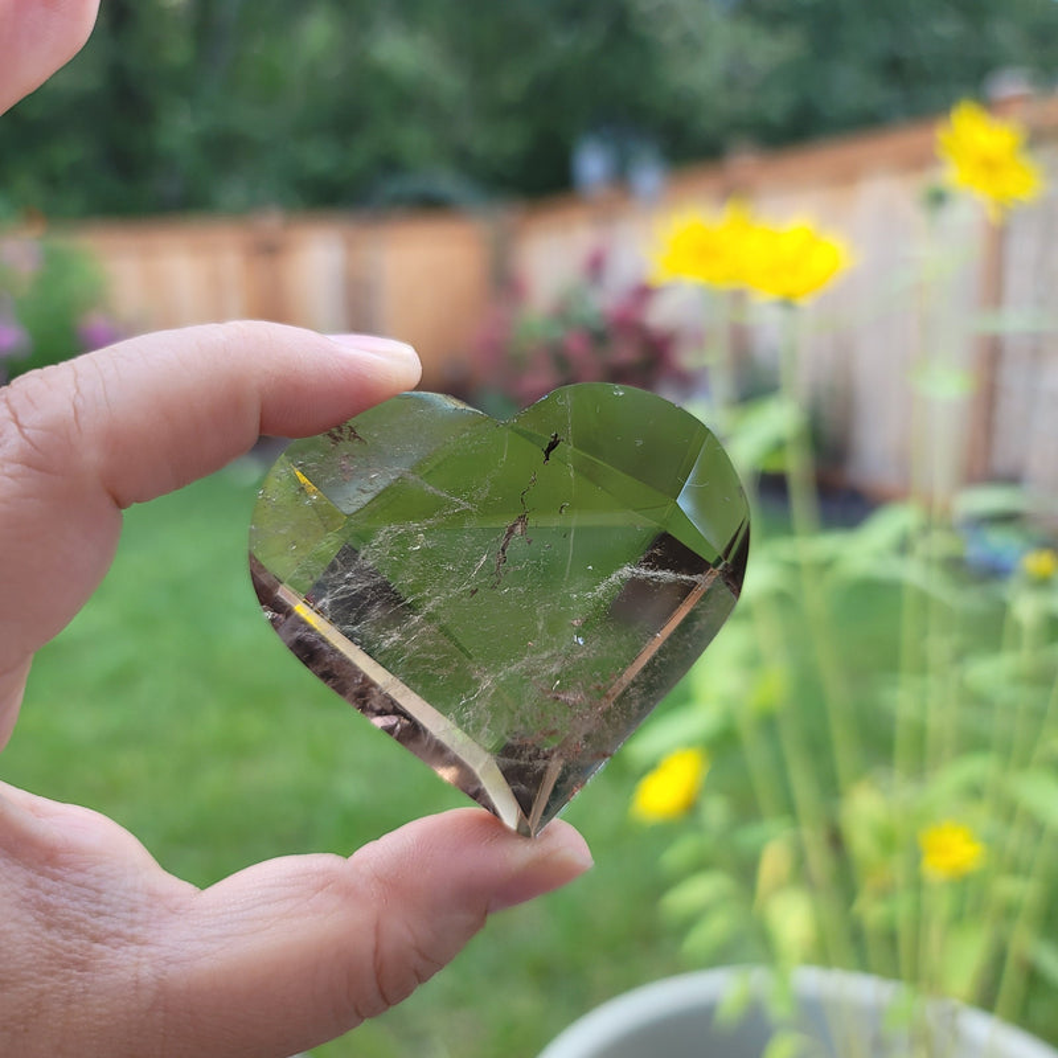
[request] the green leaf at 698,894, width
[reply] 2.1 cm.
[request] Please tell me the depth of the green leaf at 698,894 as seen from the camera.
[reply] 81.1 cm.
